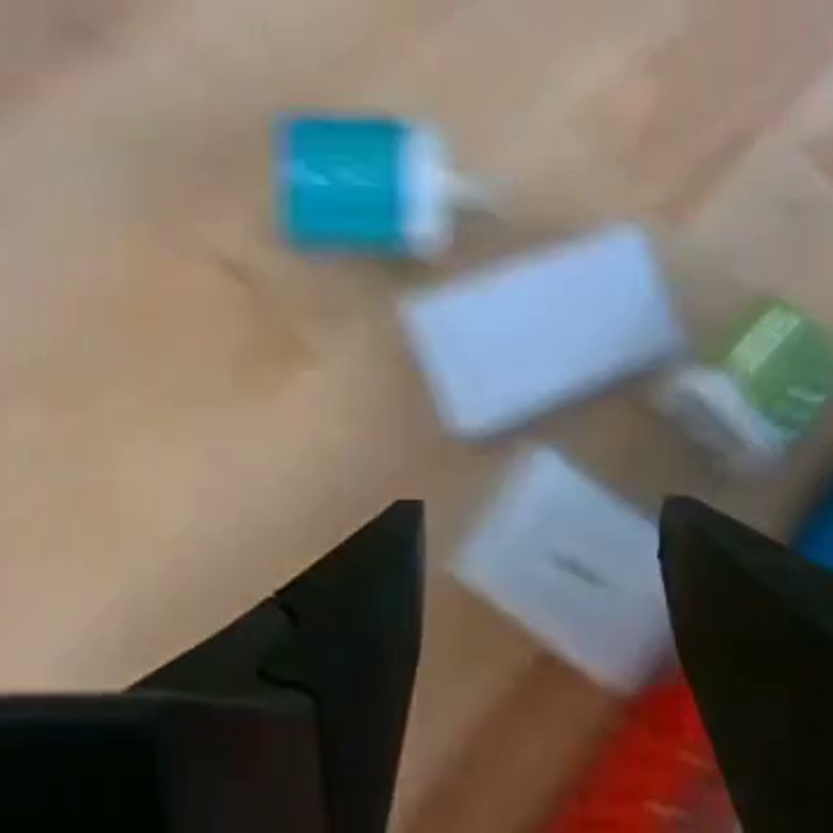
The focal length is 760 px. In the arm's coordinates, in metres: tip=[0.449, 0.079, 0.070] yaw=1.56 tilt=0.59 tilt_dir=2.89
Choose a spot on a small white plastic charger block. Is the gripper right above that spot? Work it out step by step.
Small white plastic charger block: at (554, 322)
Spot straight below the gripper: (493, 549)
Offset right in the image ≈ 0.015 m
Offset up in the image ≈ 0.054 m
Image right, in the arm's axes = (cos(yaw), sin(yaw)) = (cos(1.56), sin(1.56)) = (0.011, 1.000)
Image up, in the arm's axes = (-sin(yaw), cos(yaw)) = (-1.000, 0.011)
Move = offset right × image right + offset up × image up = 0.015 × (0.011, 1.000) + 0.054 × (-1.000, 0.011) = (-0.054, 0.016) m
Goal = tip + move = (0.449, 0.079) + (-0.054, 0.016) = (0.395, 0.095) m
Length of the move = √((-0.054)² + 0.016²) = 0.056 m
Lined up (within 0.02 m)? 0.056 ≥ 0.02, so no
